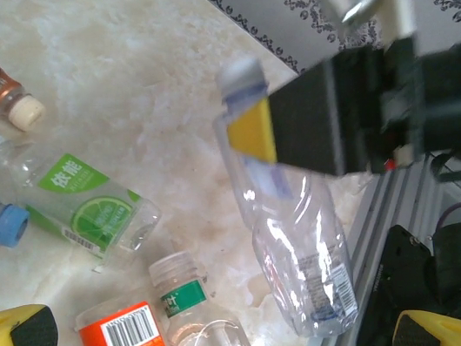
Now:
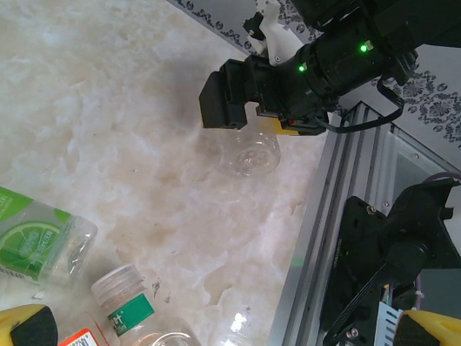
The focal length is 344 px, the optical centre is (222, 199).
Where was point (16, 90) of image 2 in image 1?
[98, 84]
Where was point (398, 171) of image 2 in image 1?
[443, 208]
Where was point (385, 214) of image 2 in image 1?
[429, 248]
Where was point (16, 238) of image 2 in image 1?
[94, 209]
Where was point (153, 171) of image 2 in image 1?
[210, 172]
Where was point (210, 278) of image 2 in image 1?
[254, 281]
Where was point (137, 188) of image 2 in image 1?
[195, 186]
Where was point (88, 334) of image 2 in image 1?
[146, 307]
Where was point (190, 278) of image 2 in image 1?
[236, 277]
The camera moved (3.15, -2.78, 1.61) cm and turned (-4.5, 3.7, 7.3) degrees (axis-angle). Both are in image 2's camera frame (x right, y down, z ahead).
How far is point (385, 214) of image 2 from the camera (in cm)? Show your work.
In image 1: (429, 248)
Lens distortion: small
Without the rotation = (429, 248) rotated by (4.5, -3.7, -7.3) degrees = (402, 195)
Disparity in y = 195 − 214 = -19 px
Pixels from centre = 195 − 199 = -4 px
Depth = (focal length × move down − pixels from centre × move ahead) / disparity = (344 × (-2.78) − (-4) × 1.61) / (-19) = (-956.32 − (-6.44)) / (-19) = -949.88 / (-19) = 50.0 cm
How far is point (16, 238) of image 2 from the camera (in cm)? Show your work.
In image 1: (94, 209)
Lens distortion: small
Without the rotation = (94, 209) rotated by (4.5, -3.7, -7.3) degrees = (69, 200)
Disparity in x = 69 − 16 = 53 px
Pixels from centre = 69 − 222 = -153 px
Depth = (focal length × move right − pixels from centre × move ahead) / disparity = (344 × 3.15 − (-153) × 1.61) / 53 = (1083.6 − (-246.33)) / 53 = 1329.93 / 53 = 25.1 cm
